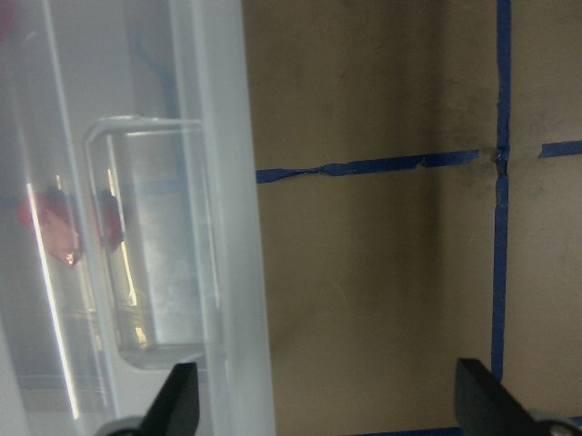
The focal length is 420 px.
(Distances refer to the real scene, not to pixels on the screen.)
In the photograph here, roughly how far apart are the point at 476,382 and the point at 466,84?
23.9 cm

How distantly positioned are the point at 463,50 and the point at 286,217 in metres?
0.175

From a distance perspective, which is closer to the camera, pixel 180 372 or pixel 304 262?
pixel 180 372

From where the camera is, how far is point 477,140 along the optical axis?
0.313 meters

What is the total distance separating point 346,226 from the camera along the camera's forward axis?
1.083ft

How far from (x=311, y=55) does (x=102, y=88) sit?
15.1 centimetres

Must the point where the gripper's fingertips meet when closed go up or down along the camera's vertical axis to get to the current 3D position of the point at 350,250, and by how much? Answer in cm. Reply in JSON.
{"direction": "up", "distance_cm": 3.2}

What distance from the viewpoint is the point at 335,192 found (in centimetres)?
32.4

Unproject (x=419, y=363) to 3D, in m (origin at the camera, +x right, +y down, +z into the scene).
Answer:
(0.107, 0.123, 0.357)

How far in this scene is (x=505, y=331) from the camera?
0.349 m

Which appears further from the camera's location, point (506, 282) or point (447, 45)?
point (506, 282)

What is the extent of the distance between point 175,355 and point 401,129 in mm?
252

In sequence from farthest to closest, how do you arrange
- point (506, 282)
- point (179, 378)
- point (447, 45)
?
point (506, 282)
point (447, 45)
point (179, 378)

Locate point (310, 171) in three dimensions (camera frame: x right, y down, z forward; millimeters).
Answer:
(13, -36, 321)

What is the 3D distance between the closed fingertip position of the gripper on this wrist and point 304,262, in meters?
0.179

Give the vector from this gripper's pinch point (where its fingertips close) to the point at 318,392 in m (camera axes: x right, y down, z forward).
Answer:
(0.010, 0.093, 0.204)

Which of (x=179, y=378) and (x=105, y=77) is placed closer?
(x=179, y=378)

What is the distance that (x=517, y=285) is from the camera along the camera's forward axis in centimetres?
34.0

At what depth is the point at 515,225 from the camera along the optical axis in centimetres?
32.8

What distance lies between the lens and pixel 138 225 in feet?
1.059

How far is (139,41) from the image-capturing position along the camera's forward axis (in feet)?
0.971

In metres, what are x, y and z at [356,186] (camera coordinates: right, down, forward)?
(0.048, -0.024, 0.323)

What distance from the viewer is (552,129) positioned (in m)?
0.311

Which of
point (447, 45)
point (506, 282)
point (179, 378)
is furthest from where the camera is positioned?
point (506, 282)

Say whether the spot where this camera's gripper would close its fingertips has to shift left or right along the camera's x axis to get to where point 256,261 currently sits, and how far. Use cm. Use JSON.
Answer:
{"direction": "left", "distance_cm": 4.0}

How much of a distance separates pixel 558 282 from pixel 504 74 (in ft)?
0.560

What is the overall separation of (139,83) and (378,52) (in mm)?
172
